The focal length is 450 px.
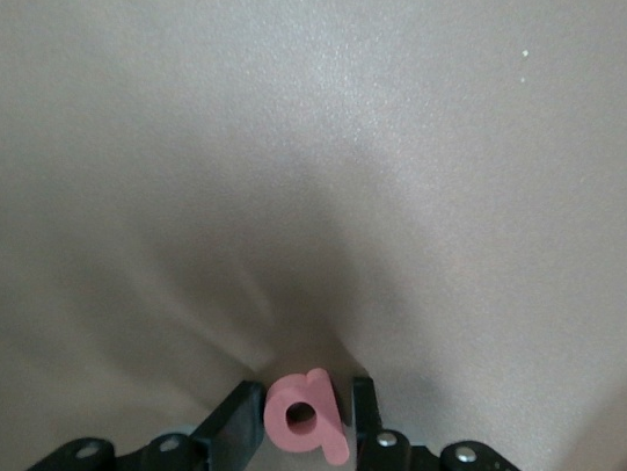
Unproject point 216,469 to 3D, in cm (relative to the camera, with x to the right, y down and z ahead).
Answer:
(-2.5, 6.0, 11.6)

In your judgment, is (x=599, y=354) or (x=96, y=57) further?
(x=599, y=354)

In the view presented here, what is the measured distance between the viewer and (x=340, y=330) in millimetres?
153

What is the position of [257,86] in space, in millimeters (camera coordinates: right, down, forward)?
(-17, -46, 139)

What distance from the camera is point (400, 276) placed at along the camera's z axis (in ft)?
0.49

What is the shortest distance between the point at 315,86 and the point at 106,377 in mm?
118

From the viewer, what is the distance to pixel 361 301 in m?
0.15

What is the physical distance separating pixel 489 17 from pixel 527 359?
11.6 centimetres

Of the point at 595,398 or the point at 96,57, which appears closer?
the point at 96,57

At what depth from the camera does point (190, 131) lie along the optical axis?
14.1cm

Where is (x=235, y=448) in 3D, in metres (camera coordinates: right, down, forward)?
(-0.023, 0.063, 0.134)

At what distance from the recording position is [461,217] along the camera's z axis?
0.487 ft

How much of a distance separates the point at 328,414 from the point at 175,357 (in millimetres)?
54

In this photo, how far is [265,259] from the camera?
5.82 inches

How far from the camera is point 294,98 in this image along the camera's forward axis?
0.460ft

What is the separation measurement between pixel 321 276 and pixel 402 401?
5.4 centimetres

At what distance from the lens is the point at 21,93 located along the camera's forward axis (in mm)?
137

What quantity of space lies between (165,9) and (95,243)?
0.07 metres

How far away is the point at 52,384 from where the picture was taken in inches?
5.97

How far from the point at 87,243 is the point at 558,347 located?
6.47 inches
